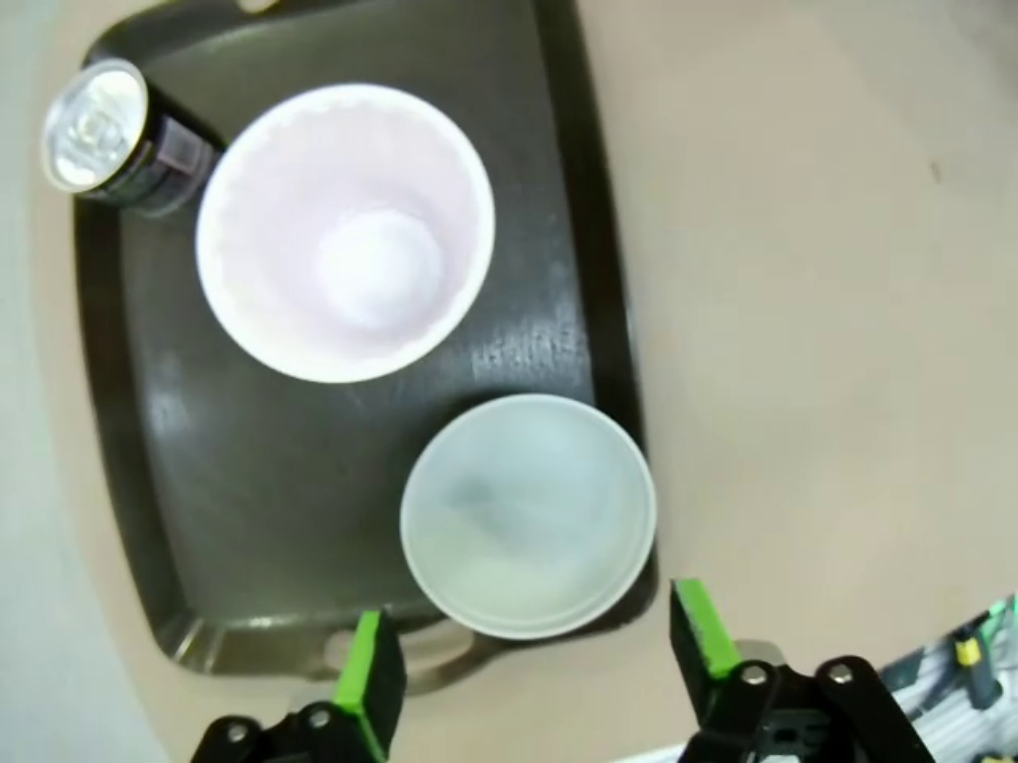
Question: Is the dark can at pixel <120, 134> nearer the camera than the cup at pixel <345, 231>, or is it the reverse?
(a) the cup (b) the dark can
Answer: (b)

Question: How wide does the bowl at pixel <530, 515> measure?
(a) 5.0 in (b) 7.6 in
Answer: (a)

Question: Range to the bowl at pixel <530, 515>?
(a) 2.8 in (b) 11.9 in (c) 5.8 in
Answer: (b)

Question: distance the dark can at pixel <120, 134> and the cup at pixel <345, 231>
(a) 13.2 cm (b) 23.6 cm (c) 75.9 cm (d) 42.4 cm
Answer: (a)

